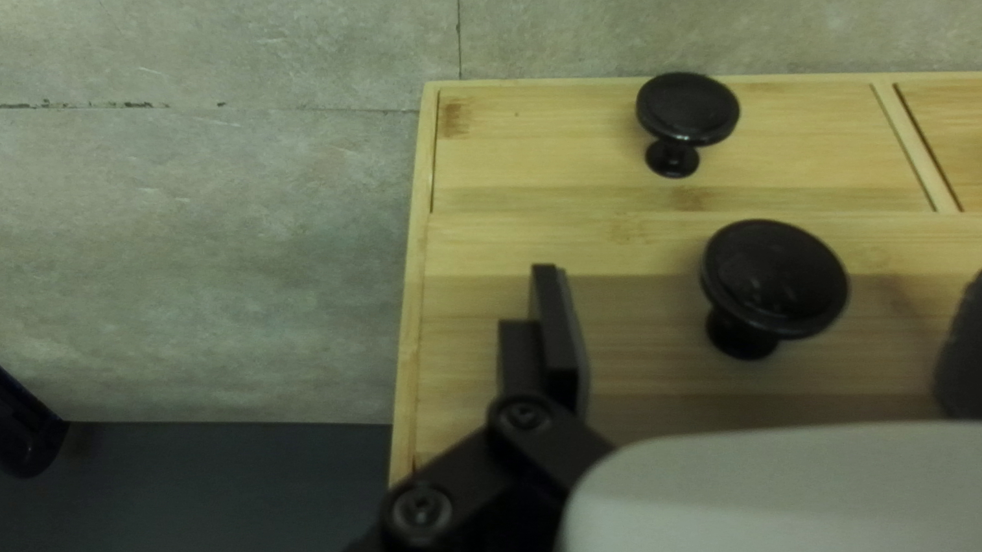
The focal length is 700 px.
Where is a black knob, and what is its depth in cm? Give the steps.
Location: (686, 103)
Edge pixels: (647, 131), (739, 111)
Span in pixels = √((739 - 647)² + (131 - 111)²) = 94 px
Physical span ≈ 2.9 cm
Distance = focal length × physical span / span in pixels = 700 × 2.9 / 94 = 21.6 cm
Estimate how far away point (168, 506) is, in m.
0.517
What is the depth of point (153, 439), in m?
0.540
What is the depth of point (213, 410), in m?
0.516
